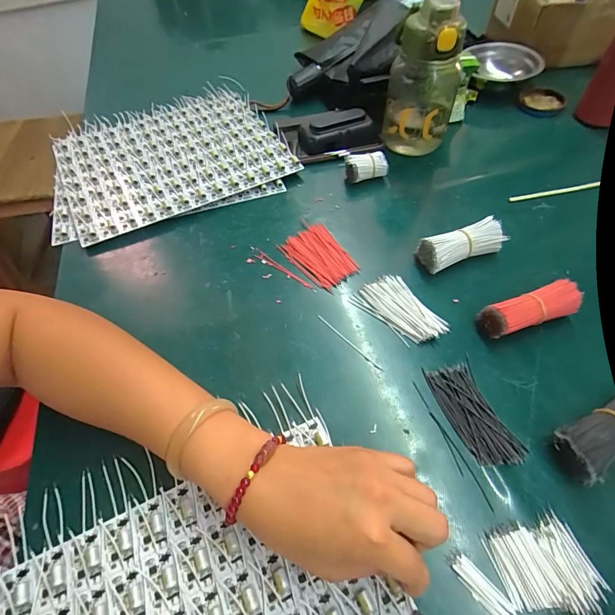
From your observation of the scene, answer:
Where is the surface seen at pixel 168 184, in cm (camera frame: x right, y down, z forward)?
(-18.1, -16.0, 47.4)

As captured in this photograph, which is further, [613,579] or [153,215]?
[153,215]

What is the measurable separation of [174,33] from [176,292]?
101.2 centimetres

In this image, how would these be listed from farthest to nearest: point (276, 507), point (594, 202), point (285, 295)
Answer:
point (594, 202) > point (285, 295) > point (276, 507)

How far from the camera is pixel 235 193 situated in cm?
47.2

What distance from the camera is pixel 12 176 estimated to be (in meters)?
0.923

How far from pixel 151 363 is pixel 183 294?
12.8 centimetres

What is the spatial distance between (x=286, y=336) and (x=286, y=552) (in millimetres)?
187

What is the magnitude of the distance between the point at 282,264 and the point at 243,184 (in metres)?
0.140

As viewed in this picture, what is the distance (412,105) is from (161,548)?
1.714 ft

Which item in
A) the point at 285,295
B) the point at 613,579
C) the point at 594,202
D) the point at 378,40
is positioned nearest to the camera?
the point at 613,579

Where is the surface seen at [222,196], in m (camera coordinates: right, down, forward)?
(-0.109, -0.142, 0.468)

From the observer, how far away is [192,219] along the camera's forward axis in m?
0.459

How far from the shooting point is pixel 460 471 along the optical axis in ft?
0.942

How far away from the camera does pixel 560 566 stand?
0.248 meters

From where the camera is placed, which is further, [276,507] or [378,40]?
[378,40]

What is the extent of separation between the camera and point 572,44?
56.7 centimetres

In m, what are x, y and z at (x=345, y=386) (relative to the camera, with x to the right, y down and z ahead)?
(0.035, 0.072, 0.333)

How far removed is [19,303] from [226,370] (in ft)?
0.562

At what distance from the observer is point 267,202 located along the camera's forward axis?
1.564 feet

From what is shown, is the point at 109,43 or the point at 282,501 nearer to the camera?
the point at 282,501

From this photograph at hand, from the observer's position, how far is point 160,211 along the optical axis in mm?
450

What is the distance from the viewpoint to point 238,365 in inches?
13.60
